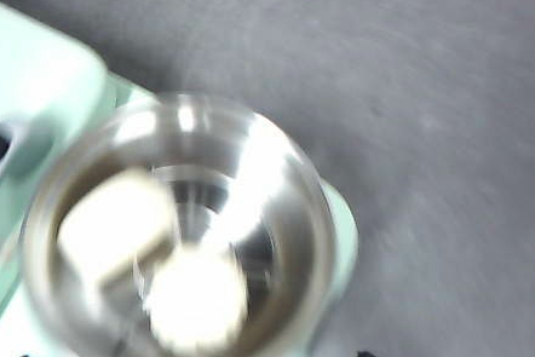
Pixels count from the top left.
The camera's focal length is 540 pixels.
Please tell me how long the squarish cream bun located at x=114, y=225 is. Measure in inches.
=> ~2.4 in
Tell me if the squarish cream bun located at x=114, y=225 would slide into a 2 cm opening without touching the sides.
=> no
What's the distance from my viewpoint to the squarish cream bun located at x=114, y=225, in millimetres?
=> ~280 mm
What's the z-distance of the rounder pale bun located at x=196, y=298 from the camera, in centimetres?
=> ~28.6 cm
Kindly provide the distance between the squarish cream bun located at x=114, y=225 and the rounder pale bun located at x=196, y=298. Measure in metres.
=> ~0.057 m
